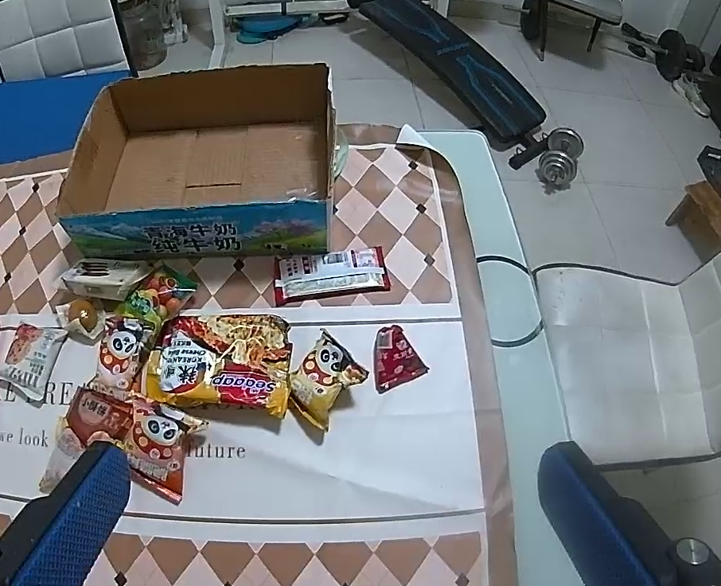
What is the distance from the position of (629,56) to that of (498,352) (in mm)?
2687

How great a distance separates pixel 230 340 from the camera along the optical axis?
53.1 centimetres

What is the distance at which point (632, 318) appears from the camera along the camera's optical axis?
0.962 meters

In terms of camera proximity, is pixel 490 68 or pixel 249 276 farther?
pixel 490 68

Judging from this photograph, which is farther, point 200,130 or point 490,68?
point 490,68

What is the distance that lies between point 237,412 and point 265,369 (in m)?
0.060

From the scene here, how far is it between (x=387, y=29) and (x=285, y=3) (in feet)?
1.905

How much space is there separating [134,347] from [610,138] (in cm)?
209.9

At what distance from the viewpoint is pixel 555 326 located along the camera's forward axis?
936 mm

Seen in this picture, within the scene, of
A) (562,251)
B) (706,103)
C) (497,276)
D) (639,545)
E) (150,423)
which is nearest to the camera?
(639,545)

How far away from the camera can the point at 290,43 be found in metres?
2.083

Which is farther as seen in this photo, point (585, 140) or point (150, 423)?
point (585, 140)

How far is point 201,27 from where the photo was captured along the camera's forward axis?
7.173ft

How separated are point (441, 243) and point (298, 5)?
6.428 feet

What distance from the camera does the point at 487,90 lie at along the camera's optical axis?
1.742 metres

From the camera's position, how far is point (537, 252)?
1560mm

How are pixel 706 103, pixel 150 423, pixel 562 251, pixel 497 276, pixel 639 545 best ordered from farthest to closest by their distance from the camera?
pixel 706 103 → pixel 562 251 → pixel 497 276 → pixel 150 423 → pixel 639 545

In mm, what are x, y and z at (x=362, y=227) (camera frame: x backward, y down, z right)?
(-657, -89, 3)

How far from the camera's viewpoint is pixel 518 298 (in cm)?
62.2

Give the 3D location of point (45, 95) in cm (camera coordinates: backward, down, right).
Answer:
(-103.0, -53.6, -83.3)

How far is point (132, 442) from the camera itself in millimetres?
456

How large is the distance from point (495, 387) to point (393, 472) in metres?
0.159

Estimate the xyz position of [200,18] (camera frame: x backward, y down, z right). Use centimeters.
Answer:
(-214.9, -143.1, -80.7)
